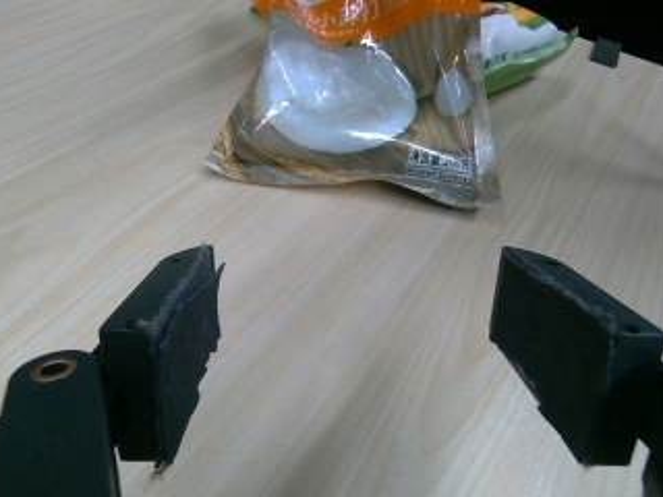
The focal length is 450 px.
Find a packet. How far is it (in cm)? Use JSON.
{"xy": [361, 108], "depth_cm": 23.0}
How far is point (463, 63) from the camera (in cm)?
24.1
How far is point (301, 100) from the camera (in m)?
0.230
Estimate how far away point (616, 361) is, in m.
0.068
